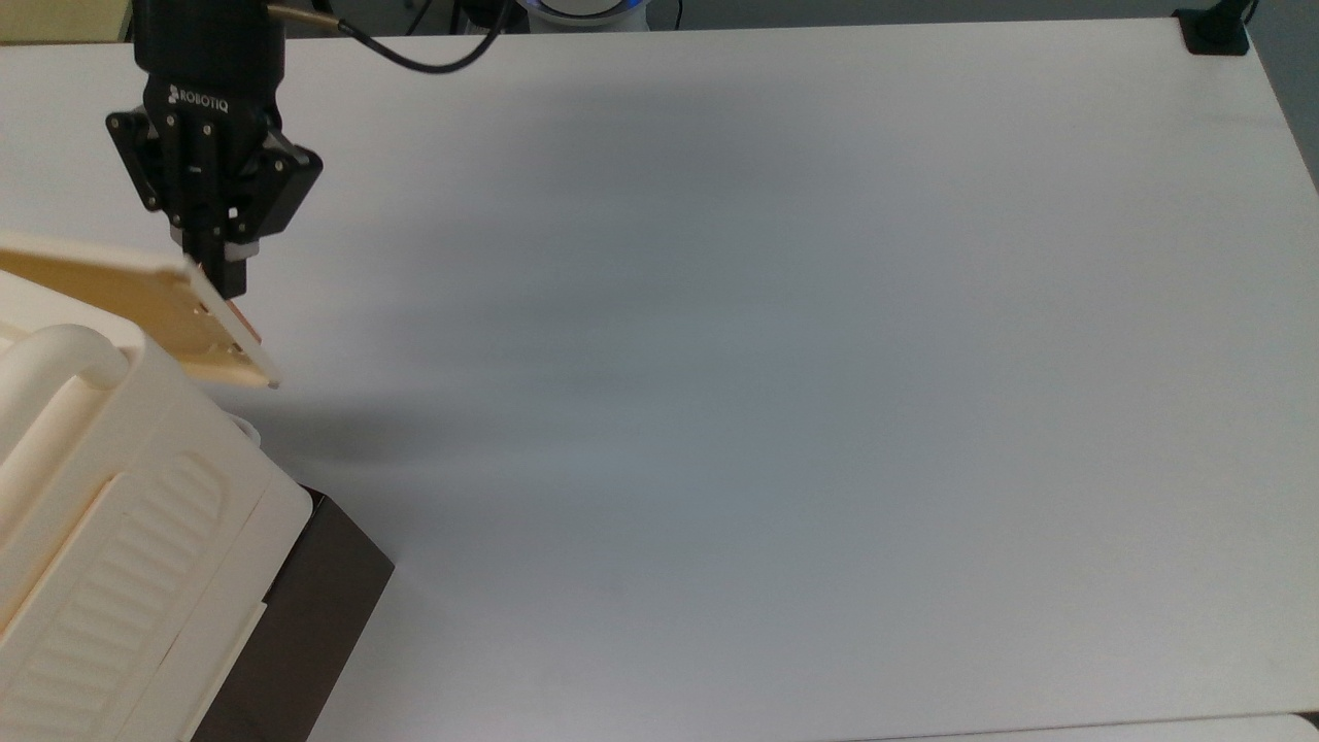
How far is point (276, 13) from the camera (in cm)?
49.2
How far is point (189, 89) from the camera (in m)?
0.503
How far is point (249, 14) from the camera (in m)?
0.476
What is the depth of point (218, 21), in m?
0.467
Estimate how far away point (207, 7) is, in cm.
46.3
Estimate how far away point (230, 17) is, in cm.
46.9
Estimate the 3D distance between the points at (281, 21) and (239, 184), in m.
0.095
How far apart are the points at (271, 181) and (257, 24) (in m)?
0.081
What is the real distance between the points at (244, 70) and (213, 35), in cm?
2.2
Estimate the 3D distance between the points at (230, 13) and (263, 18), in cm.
2.1
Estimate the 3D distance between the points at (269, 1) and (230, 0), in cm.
2.5
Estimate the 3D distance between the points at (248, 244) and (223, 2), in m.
0.138
